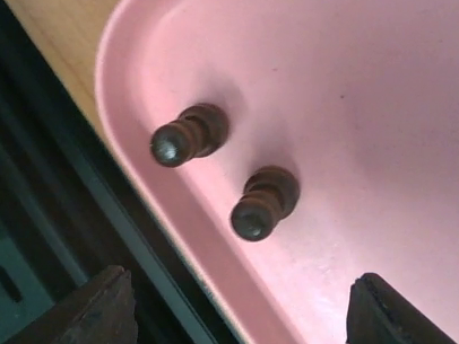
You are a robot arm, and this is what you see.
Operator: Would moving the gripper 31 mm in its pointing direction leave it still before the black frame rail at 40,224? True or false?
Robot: true
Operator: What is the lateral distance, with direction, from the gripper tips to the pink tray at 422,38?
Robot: right 4.4 cm
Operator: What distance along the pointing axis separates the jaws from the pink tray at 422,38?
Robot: 4.0 cm
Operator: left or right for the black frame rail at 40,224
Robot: left
